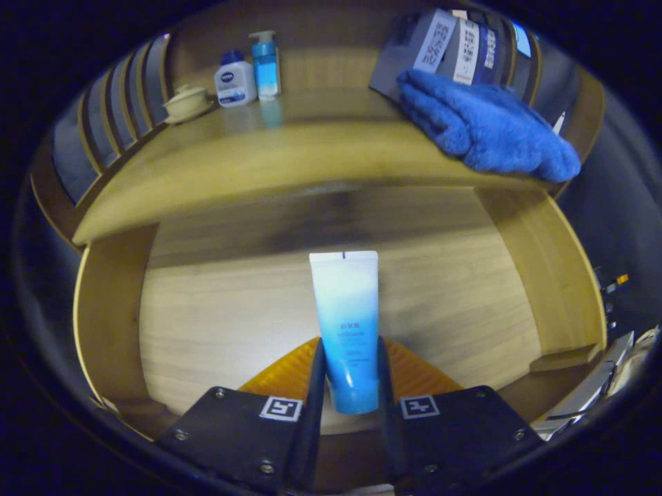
**Question:** I want to know how far the countertop at 294,169 is from the spot at pixel 534,296.
**Answer:** Around 31cm.

**Question:** Need depth of the spot at pixel 369,373 from the camera.
**Answer:** 11cm, roughly.

**Question:** So which is further, the spot at pixel 308,353 or the countertop at 294,169?
**Answer:** The countertop at 294,169 is deeper.

**Question:** What is the true 3D distance from the spot at pixel 369,373 to the spot at pixel 312,159?
**Answer:** The distance is about 16cm.

**Question:** The spot at pixel 312,159 or the spot at pixel 534,296, farther from camera?
**Answer:** It's the spot at pixel 534,296.

**Question:** Looking at this photo, what's the depth of the spot at pixel 286,182?
**Answer:** 13cm from the camera.

**Question:** The spot at pixel 229,288 closer than 42cm to the lens?
**Answer:** Yes.

**Question:** Is the spot at pixel 473,369 at less than 30cm from the camera?
**Answer:** Yes.

